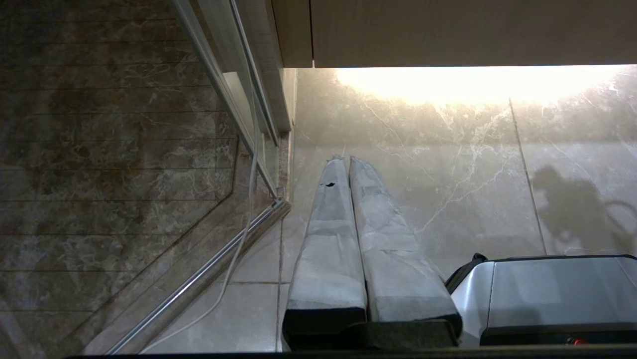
which farther the point at (507, 335) or the point at (15, 117):
the point at (15, 117)
true distance the point at (503, 218) to the point at (166, 111):
87.5 centimeters
camera range to the point at (166, 111):
83.3 centimeters
viewer distance to the point at (21, 108):
85.2 centimeters
foreground pick, the point at (27, 110) vs the point at (503, 218):
the point at (503, 218)
the point at (240, 180) depth value:
76.7 centimeters
